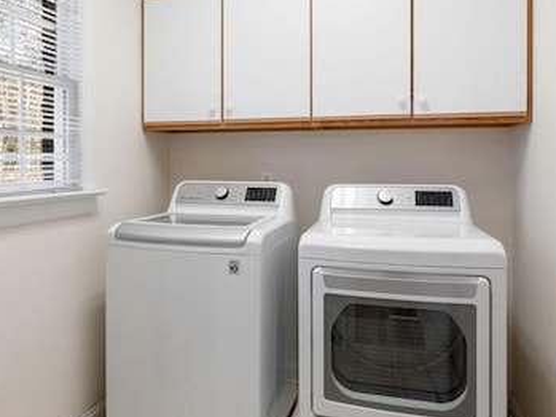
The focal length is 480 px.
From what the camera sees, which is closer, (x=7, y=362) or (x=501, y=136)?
(x=7, y=362)

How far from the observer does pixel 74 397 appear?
2.10m

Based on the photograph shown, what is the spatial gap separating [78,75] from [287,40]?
985mm

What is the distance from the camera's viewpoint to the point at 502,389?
168 cm

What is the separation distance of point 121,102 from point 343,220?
48.6 inches

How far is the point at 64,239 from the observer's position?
77.5 inches

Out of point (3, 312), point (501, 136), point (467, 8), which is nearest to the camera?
point (3, 312)

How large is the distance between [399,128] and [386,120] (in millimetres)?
284

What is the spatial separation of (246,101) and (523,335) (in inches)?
65.9

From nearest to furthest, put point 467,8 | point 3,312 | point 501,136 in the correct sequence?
point 3,312 < point 467,8 < point 501,136

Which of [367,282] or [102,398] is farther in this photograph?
[102,398]

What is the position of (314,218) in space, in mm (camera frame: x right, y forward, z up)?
(195, 2659, -46)

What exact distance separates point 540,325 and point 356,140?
45.9 inches

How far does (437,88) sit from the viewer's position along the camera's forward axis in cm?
210

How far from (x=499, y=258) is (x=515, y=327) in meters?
1.01

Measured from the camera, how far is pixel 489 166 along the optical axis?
7.98 feet

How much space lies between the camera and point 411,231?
78.2 inches

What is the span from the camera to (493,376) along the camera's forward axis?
1.68m

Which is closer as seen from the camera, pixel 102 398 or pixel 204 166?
pixel 102 398

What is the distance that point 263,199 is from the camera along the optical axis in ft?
7.86

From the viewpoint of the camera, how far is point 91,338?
218cm

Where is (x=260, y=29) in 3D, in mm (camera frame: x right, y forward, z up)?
(-89, 2274, 893)

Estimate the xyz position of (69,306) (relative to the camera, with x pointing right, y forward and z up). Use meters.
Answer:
(-0.89, 2.03, -0.41)
